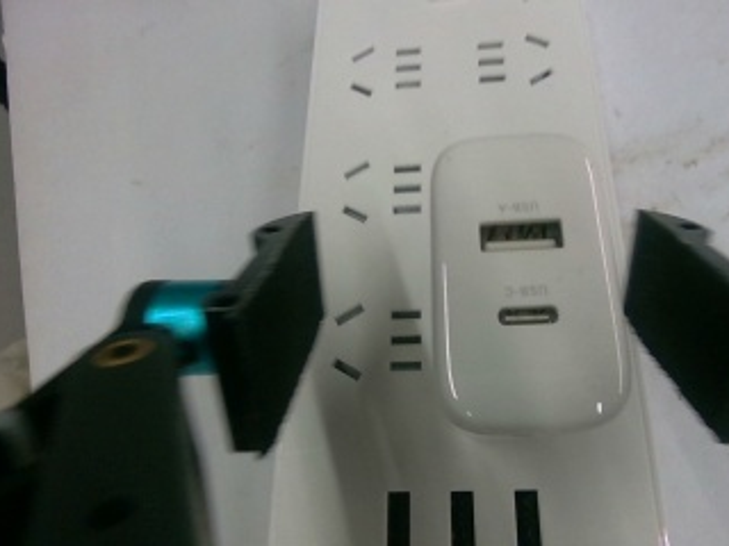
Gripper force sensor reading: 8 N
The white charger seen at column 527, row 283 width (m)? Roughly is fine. ~0.04 m
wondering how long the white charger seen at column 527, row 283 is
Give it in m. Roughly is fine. ~0.08 m
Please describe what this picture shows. The picture shows a white power strip on a pale surface with a white USB charger plugged into it, framed by the dark jaws of a gripper.
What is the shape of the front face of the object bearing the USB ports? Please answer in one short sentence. It is a rectangle with rounded corners.
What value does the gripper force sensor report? 8 N
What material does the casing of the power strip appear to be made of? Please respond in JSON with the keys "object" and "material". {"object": "power strip casing", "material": "plastic"}
